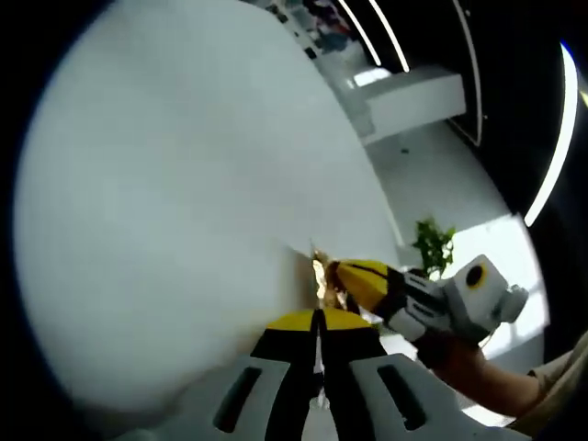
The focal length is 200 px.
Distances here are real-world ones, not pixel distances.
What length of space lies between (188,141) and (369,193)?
0.602 metres

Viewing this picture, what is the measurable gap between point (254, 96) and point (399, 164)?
10.292 feet

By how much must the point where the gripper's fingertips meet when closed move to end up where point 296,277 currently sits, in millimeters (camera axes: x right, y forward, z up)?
(-10, 14, 13)

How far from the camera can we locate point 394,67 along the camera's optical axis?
3.406 meters

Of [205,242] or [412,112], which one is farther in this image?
[412,112]

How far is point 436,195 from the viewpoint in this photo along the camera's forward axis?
237.6 centimetres

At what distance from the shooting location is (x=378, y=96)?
198.7cm

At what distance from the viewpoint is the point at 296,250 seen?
150 mm

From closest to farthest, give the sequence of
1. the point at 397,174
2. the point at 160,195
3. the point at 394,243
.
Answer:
the point at 160,195
the point at 394,243
the point at 397,174

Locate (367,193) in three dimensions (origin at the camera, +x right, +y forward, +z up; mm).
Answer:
(167, 578, 101)

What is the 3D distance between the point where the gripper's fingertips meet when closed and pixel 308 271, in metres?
0.034

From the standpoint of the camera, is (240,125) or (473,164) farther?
(473,164)

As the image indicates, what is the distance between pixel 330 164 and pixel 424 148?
127.16 inches

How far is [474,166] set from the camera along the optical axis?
2169 millimetres

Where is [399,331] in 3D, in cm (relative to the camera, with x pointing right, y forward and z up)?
(7.2, 13.6, -8.9)

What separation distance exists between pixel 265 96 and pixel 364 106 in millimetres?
1040

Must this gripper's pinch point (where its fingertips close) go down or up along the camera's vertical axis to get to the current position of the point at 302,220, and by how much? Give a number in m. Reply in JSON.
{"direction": "up", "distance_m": 0.055}

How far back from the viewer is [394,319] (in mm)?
139

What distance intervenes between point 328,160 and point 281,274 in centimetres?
23.1

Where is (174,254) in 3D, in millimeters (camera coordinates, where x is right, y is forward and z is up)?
(-58, 66, -12)

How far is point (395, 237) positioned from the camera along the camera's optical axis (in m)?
1.103

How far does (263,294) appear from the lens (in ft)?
0.345

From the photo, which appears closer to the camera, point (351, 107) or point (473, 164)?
point (351, 107)

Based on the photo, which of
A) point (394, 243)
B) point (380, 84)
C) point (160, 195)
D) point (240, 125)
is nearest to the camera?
point (160, 195)

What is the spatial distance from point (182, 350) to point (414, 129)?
386.2cm

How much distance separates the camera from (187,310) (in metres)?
0.063

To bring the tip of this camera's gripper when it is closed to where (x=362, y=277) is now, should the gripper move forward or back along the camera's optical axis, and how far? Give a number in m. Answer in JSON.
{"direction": "forward", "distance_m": 0.030}
